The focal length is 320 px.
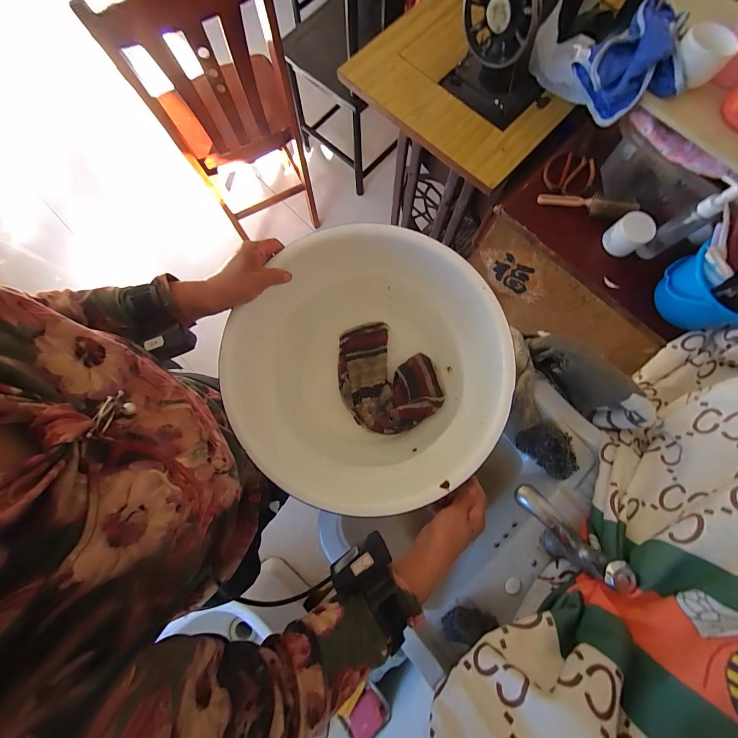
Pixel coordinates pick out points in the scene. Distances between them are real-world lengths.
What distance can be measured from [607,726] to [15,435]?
0.515 m

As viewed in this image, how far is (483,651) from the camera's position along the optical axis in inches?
13.67

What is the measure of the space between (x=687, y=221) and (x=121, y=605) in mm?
866

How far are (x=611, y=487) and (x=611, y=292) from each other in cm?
37.8

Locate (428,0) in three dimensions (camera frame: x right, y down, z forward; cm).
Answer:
(13.8, -86.0, 73.6)

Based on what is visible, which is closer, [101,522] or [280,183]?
[101,522]

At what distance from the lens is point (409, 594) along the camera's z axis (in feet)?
1.140

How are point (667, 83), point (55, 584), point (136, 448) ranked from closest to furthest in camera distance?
point (55, 584)
point (136, 448)
point (667, 83)

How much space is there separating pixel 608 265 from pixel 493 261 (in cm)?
23.0

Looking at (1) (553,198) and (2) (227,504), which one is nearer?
(2) (227,504)

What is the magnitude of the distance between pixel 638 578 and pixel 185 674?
0.462 metres

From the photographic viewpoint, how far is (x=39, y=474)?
175mm

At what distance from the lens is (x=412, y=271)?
0.492 m

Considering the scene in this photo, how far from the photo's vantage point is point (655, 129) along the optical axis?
1.646 ft

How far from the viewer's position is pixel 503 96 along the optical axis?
0.674 m

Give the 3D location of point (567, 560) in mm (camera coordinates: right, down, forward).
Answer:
(297, 287, 473)

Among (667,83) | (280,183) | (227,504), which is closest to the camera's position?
(227,504)

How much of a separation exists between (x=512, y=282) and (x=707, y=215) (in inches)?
13.01

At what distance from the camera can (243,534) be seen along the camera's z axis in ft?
1.367

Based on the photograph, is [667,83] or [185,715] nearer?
[185,715]

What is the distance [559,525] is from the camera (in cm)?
42.2

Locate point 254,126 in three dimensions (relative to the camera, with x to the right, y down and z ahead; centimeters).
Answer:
(-33.8, -71.7, 93.3)

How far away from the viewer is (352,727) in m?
0.563
